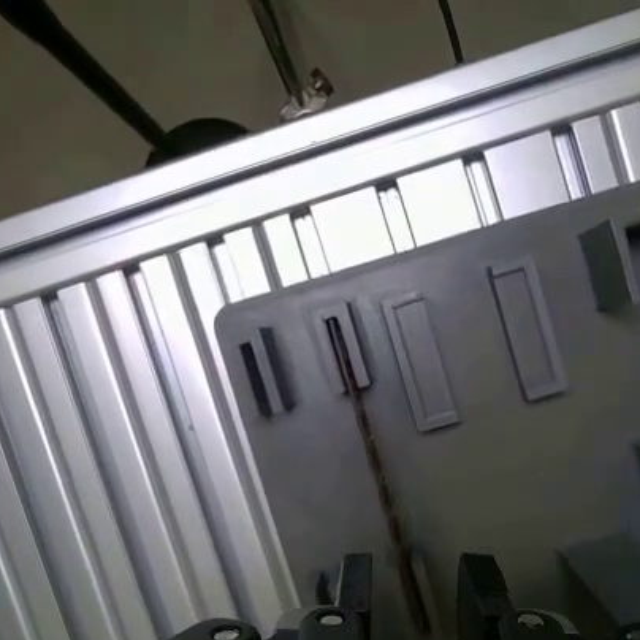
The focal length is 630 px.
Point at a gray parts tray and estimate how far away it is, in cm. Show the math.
Position in the image: (526, 347)
Edge pixels: (456, 238), (559, 604)
Size in the image = √((559 − 456)² + (604 − 238)²) = 380 px
Actual size ≈ 16.5 cm
Depth = focal length × actual size ÷ size in the image = 630 × 16.5 ÷ 380 = 27.4 cm
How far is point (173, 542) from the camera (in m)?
0.286
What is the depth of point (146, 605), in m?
0.288
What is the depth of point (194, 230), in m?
0.275
